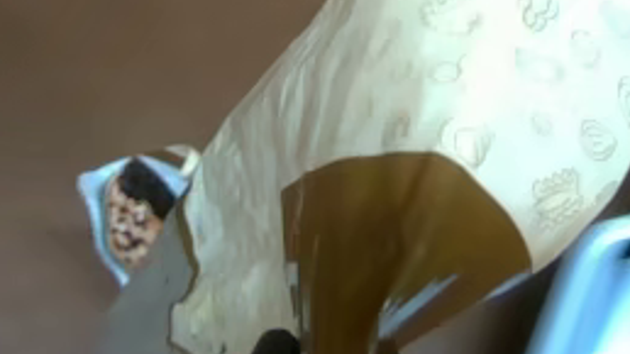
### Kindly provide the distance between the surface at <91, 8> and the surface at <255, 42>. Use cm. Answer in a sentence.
Between the surface at <91, 8> and the surface at <255, 42>, the distance is 7.7 centimetres.

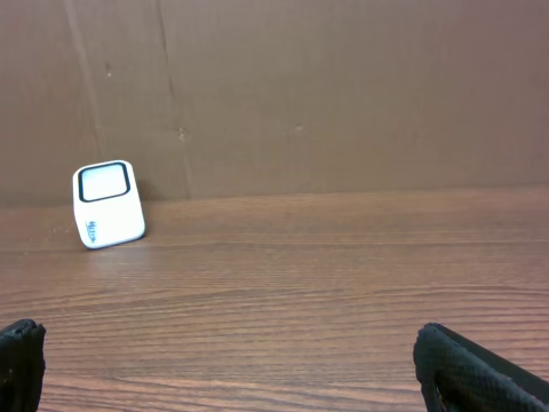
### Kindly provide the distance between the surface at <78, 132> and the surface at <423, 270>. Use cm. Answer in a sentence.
Between the surface at <78, 132> and the surface at <423, 270>, the distance is 56.7 centimetres.

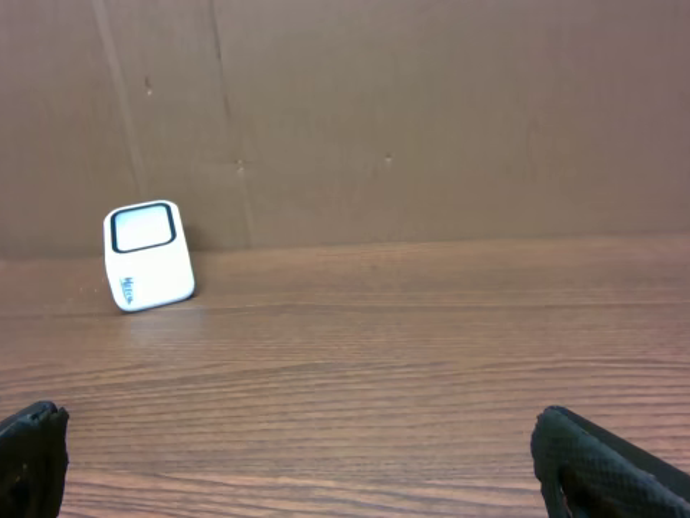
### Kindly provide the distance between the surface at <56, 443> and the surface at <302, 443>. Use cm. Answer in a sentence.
Between the surface at <56, 443> and the surface at <302, 443>, the distance is 26.4 centimetres.

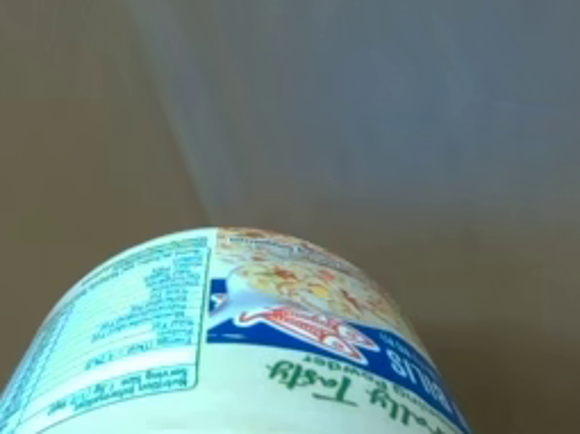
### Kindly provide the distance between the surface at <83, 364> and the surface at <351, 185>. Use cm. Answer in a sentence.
Between the surface at <83, 364> and the surface at <351, 185>, the distance is 12.3 centimetres.

